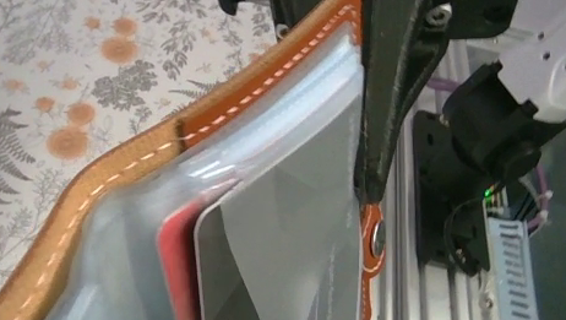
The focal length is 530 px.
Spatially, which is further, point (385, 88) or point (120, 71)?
point (120, 71)

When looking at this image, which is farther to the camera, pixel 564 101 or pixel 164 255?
pixel 564 101

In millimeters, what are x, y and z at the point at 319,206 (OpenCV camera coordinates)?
(7, 9, 107)

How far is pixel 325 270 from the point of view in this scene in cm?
11.7

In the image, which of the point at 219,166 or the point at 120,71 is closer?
the point at 219,166

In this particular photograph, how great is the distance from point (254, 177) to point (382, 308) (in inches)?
17.41

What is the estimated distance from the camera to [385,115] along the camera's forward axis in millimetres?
120

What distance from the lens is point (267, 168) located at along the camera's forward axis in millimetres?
89

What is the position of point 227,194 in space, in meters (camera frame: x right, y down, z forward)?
(-0.009, 0.005, 0.082)

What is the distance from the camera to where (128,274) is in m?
0.073

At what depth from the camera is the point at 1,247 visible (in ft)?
1.399

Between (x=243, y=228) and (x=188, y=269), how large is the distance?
1.2 cm

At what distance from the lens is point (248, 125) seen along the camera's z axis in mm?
86

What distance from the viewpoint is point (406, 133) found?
2.088 feet

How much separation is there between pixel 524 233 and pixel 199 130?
0.579 m

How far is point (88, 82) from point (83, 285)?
53.7 cm

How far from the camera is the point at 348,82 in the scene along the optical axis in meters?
0.106

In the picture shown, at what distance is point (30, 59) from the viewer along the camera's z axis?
1.831 ft

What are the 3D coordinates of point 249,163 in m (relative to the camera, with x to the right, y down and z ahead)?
(-0.006, 0.001, 0.086)

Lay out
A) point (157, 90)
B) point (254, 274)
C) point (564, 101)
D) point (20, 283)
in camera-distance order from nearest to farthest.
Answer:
point (20, 283) → point (254, 274) → point (564, 101) → point (157, 90)

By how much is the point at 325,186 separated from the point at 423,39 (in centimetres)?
7.6

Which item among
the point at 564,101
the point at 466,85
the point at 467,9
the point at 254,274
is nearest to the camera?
the point at 254,274

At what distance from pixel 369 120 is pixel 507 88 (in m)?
0.392
